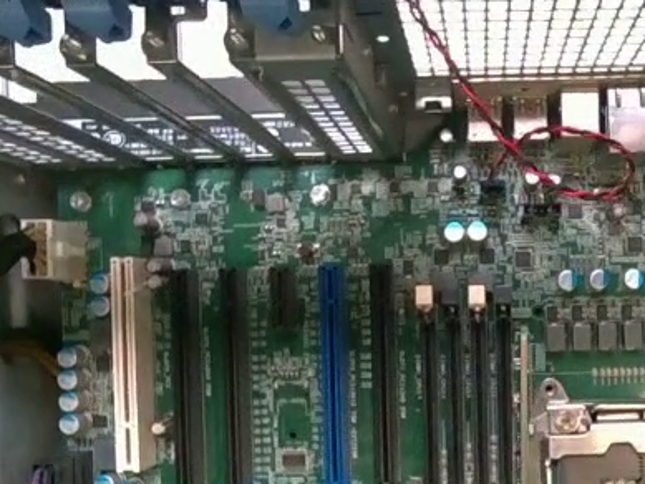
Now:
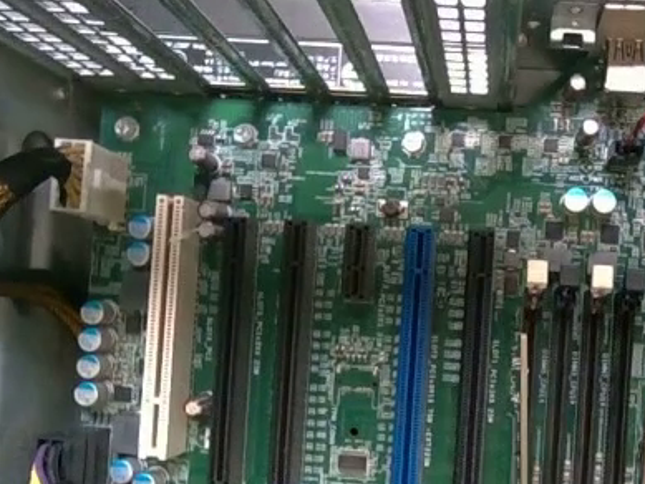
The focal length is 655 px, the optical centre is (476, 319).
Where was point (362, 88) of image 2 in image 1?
[271, 154]
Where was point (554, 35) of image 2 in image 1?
[418, 104]
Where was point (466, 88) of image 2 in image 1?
[354, 150]
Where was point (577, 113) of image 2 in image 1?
[453, 157]
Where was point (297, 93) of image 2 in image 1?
[219, 161]
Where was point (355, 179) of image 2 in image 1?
[275, 228]
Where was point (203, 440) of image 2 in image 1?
[169, 453]
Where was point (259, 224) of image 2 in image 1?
[199, 272]
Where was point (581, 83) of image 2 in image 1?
[448, 136]
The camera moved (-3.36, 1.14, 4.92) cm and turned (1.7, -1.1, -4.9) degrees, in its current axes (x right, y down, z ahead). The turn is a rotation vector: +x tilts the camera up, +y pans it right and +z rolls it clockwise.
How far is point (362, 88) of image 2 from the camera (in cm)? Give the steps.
In image 1: (271, 154)
Lens distortion: small
Corrected for the turn = (271, 154) rotated by (-1.7, 1.1, 4.9) degrees = (300, 159)
Shift in y = 159 − 88 = 71 px
Pixels from centre = 159 − 319 = -160 px
Depth = (focal length × move down − pixels from centre × move ahead) ÷ shift = (655 × 1.14 − (-160) × 4.92) ÷ 71 = (746.7 − (-787.2)) ÷ 71 = 1533.9 ÷ 71 = 21.6 cm
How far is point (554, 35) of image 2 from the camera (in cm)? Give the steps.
In image 1: (418, 104)
Lens distortion: small
Corrected for the turn = (418, 104) rotated by (-1.7, 1.1, 4.9) degrees = (449, 122)
Shift in x = 449 − 554 = -105 px
Pixels from centre = 449 − 476 = -27 px
Depth = (focal length × move right − pixels from centre × move ahead) ÷ shift = (655 × (-3.36) − (-27) × 4.92) ÷ (-105) = (-2200.8 − (-132.84)) ÷ (-105) = -2067.96 ÷ (-105) = 19.7 cm
